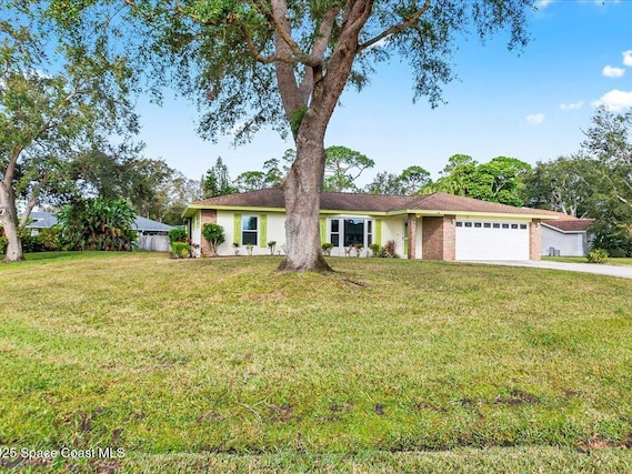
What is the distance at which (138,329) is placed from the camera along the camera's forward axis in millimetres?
5789

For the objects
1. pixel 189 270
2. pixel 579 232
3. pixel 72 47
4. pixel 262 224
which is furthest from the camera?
pixel 579 232

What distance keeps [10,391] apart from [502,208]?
20813 mm

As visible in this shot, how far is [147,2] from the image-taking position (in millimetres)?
7224

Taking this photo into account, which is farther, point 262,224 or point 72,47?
point 262,224

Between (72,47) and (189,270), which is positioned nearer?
(72,47)

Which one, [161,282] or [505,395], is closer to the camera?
[505,395]

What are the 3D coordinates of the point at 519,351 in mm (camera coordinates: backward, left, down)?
(-4636, -2358, 1328)

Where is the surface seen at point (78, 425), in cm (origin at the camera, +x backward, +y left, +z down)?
(-312, 179, 142)

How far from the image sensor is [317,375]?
3967 mm

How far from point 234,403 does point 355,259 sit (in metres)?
12.5

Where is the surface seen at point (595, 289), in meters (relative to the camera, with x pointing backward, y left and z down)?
(-8.38, -5.91, 1.10)

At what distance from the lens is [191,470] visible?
97.7 inches

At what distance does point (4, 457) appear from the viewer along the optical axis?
2688 mm

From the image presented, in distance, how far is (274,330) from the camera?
552cm

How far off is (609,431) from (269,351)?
3238 millimetres

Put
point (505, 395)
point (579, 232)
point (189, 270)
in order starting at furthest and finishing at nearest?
point (579, 232), point (189, 270), point (505, 395)

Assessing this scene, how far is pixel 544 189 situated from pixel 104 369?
49504 mm

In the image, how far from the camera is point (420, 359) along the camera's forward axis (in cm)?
438

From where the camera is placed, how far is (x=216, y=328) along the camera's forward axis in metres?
5.68

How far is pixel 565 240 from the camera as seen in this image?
104 ft

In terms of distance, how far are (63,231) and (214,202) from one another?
39.6 feet

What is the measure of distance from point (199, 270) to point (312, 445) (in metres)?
9.38
